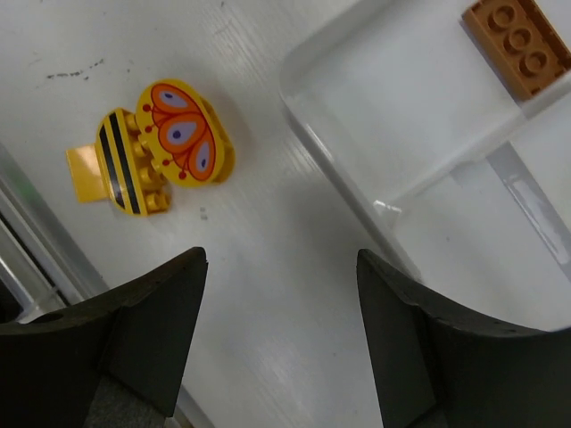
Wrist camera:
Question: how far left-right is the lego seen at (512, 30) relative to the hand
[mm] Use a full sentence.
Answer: The lateral shift required before the jaws line up with the lego seen at (512, 30) is 130 millimeters right.

